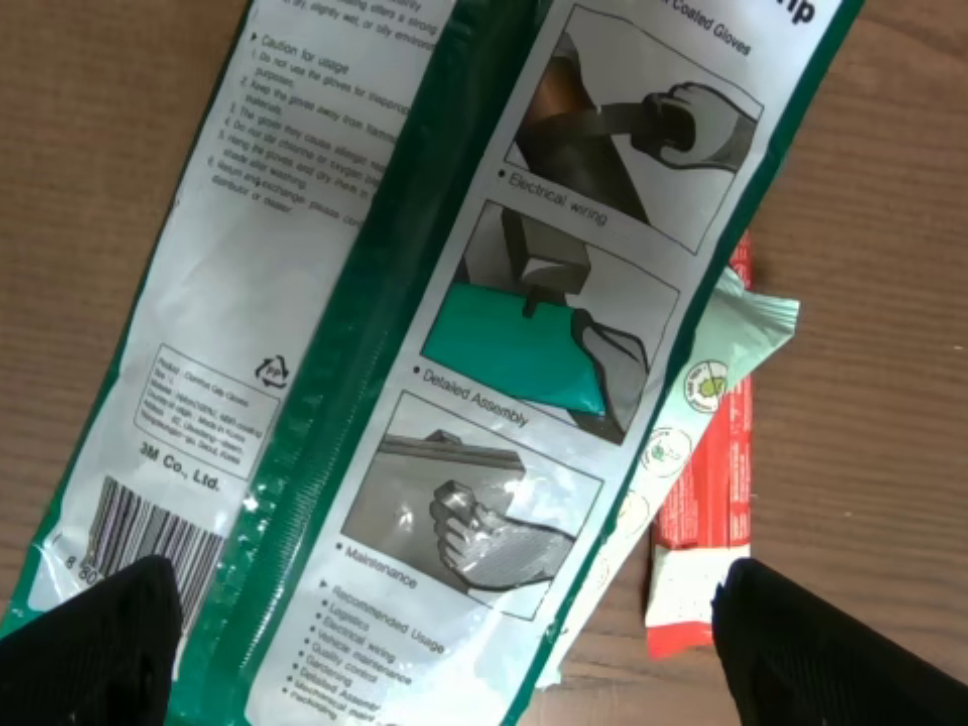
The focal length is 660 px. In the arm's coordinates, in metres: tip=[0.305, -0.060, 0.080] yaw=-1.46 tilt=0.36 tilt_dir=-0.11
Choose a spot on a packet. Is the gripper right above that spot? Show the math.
Packet: at (305, 444)
Spot straight below the gripper: (418, 483)
Error right in the image ~ -0.026 m
Error up in the image ~ 0.009 m
Image right, in the arm's axes = (cos(yaw), sin(yaw)) = (cos(-1.46), sin(-1.46)) = (0.111, -0.994)
Image up, in the arm's axes = (-sin(yaw), cos(yaw)) = (0.994, 0.111)
Move = error right * image right + error up * image up = -0.026 * (0.111, -0.994) + 0.009 * (0.994, 0.111) = (0.006, 0.027) m
Goal = tip + move = (0.305, -0.060) + (0.006, 0.027) = (0.311, -0.033) m
Length of the move = sqrt(0.006**2 + 0.027**2) = 0.028 m
Lined up (within 0.02 m)? 0.028 >= 0.02, so no
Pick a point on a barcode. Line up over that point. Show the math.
Barcode: at (140, 531)
Spot straight below the gripper: (418, 483)
Error right in the image ~ -0.069 m
Error up in the image ~ -0.015 m
Image right, in the arm's axes = (cos(yaw), sin(yaw)) = (cos(-1.46), sin(-1.46)) = (0.111, -0.994)
Image up, in the arm's axes = (-sin(yaw), cos(yaw)) = (0.994, 0.111)
Move = error right * image right + error up * image up = -0.069 * (0.111, -0.994) + (-0.015) * (0.994, 0.111) = (-0.023, 0.067) m
Goal = tip + move = (0.305, -0.060) + (-0.023, 0.067) = (0.282, 0.007) m
Length of the move = sqrt((-0.023)**2 + 0.067**2) = 0.071 m
Lined up before the move (within 0.02 m)? 0.071 >= 0.02, so no
